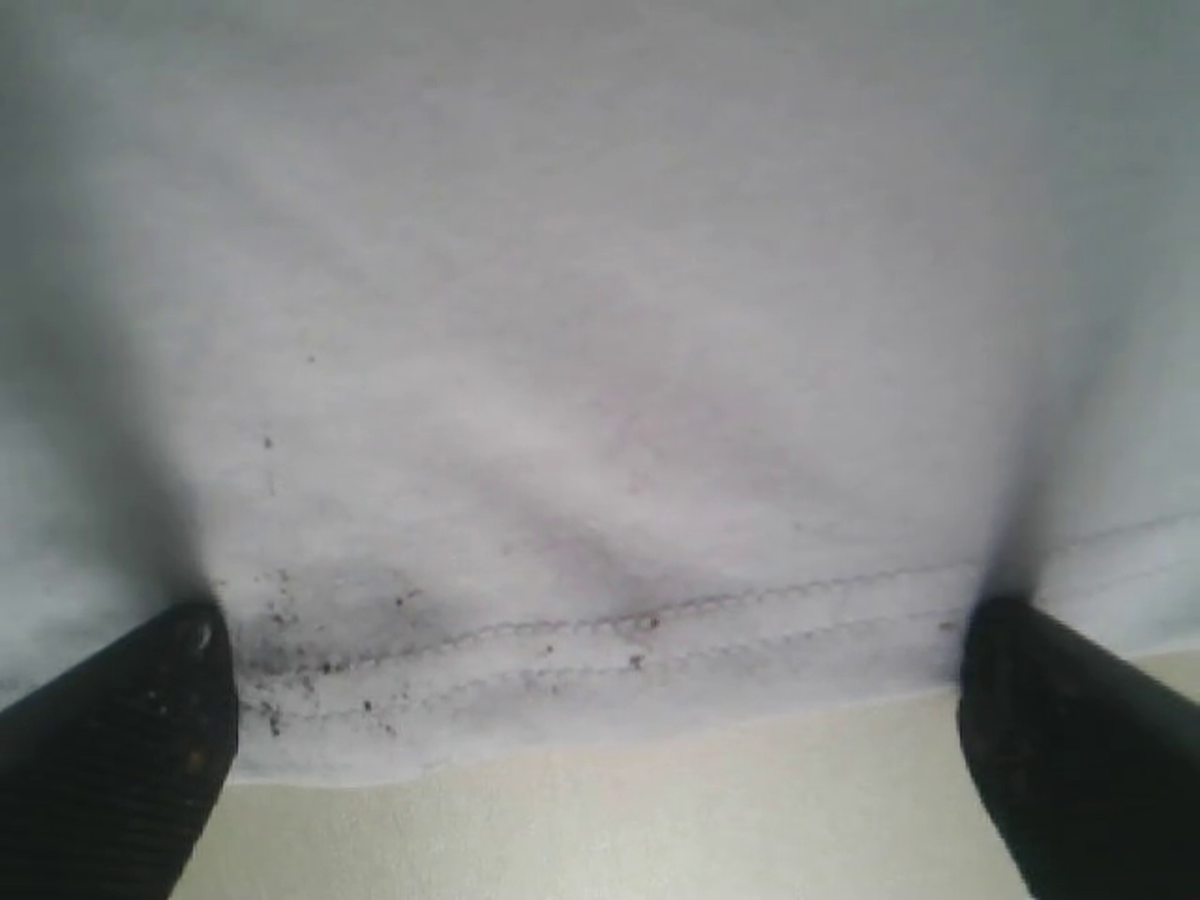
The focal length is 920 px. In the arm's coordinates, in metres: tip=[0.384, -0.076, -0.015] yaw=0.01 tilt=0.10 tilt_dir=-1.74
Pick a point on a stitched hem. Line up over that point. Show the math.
Stitched hem: at (619, 647)
Spot straight below the gripper: (609, 667)
Gap right in the picture ≈ 0.002 m
Gap up in the picture ≈ 0.002 m
Picture right, in the arm's axes = (cos(yaw), sin(yaw)) = (cos(0.01), sin(0.01)) = (1.000, 0.010)
Picture up, in the arm's axes = (-sin(yaw), cos(yaw)) = (-0.010, 1.000)
Move = gap right * picture right + gap up * picture up = 0.002 * (1.000, 0.010) + 0.002 * (-0.010, 1.000) = (0.002, 0.002) m
New position = tip + move = (0.384, -0.076) + (0.002, 0.002) = (0.386, -0.074) m
Length of the move = sqrt(0.002^2 + 0.002^2) = 0.003 m
Lined up before the move (within 0.02 m)? 0.003 < 0.02, so yes
